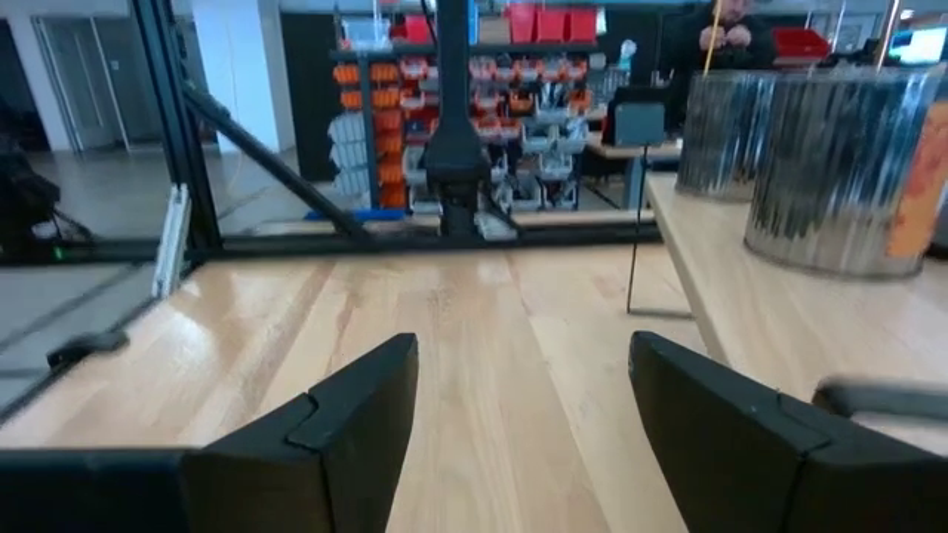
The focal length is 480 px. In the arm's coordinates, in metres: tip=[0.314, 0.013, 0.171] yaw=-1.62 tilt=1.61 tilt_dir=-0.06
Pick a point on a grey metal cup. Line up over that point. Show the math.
Grey metal cup: at (848, 116)
Going straight down, the gripper lands: below the picture
Offset right in the picture: about 0.151 m
Offset up in the picture: about 0.114 m
Picture right, in the arm's axes = (cos(yaw), sin(yaw)) = (cos(-1.62), sin(-1.62)) = (-0.049, -0.999)
Picture up, in the arm's axes = (-sin(yaw), cos(yaw)) = (0.999, -0.049)
Move = offset right * picture right + offset up * picture up = 0.151 * (-0.049, -0.999) + 0.114 * (0.999, -0.049) = (0.106, -0.156) m
Goal = tip + move = (0.314, 0.013) + (0.106, -0.156) = (0.420, -0.143) m
Length of the move = sqrt(0.106^2 + (-0.156)^2) = 0.189 m
Lined up to begin with (within 0.02 m)? 0.189 >= 0.02, so no
